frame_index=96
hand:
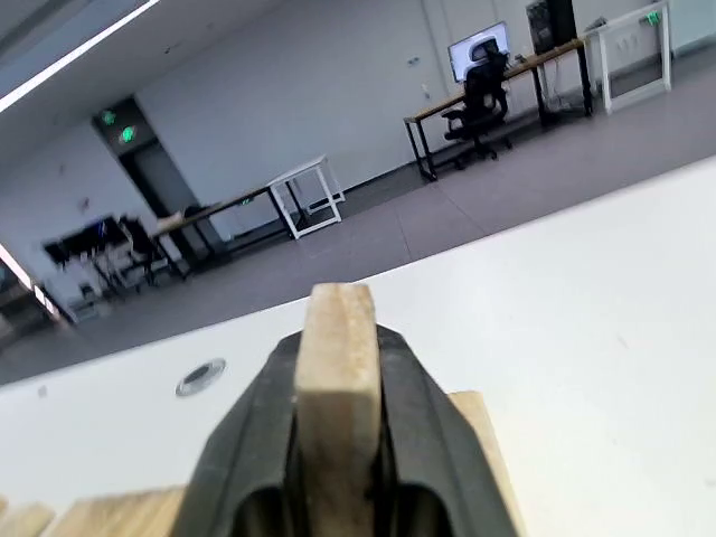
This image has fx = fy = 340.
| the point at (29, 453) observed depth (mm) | 368 |
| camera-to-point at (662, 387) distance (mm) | 167 |
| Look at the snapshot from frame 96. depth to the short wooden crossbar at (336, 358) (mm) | 65 |
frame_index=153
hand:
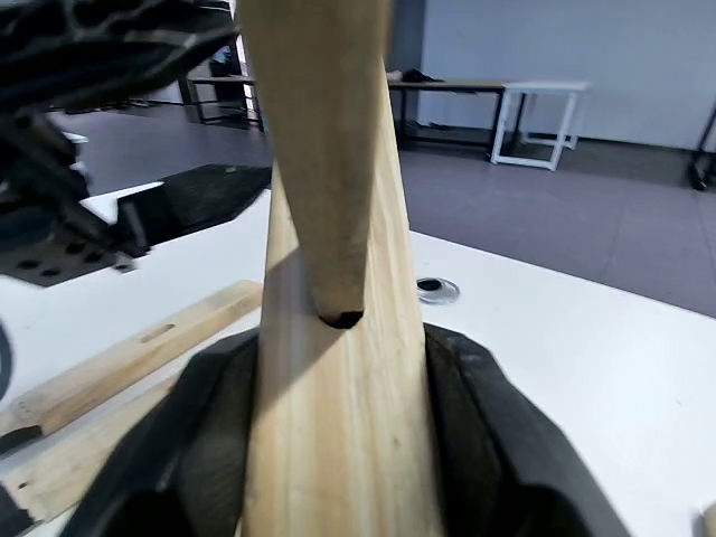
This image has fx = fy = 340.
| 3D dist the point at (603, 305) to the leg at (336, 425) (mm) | 357 |
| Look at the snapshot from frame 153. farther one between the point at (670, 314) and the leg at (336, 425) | point at (670, 314) |
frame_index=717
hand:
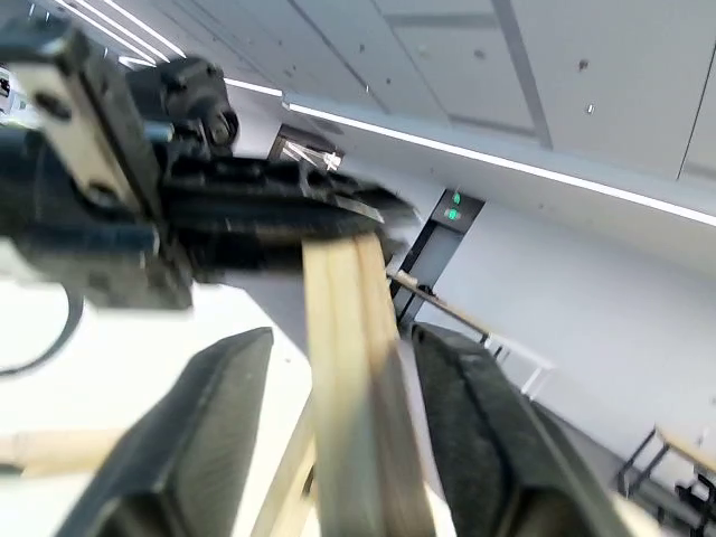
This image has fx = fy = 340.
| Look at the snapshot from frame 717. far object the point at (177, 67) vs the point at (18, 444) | point at (18, 444) |
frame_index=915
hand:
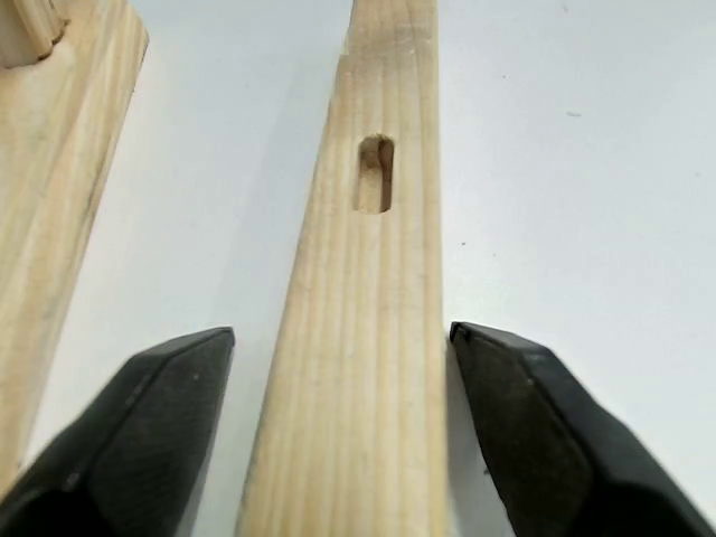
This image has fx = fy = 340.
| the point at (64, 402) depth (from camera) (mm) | 101 |
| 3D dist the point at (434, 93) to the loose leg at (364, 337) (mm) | 80 |
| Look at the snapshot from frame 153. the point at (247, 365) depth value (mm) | 76 |
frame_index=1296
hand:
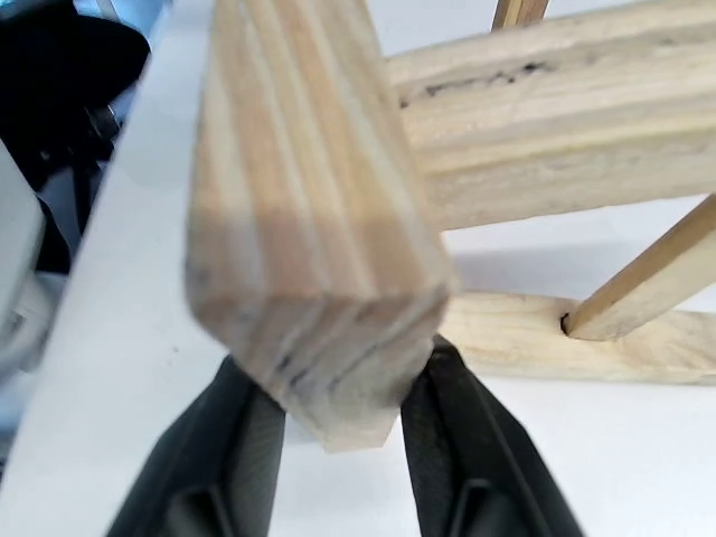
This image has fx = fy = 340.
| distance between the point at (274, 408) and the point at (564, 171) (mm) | 78 |
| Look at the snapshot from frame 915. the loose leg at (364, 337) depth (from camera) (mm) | 77 |
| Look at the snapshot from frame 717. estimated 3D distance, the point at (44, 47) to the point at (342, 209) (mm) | 84 |
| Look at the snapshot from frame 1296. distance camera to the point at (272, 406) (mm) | 72 |
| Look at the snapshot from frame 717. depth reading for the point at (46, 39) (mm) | 77 |
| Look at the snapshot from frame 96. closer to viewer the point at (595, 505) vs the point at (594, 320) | point at (595, 505) |
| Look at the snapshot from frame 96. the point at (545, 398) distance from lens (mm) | 186 |
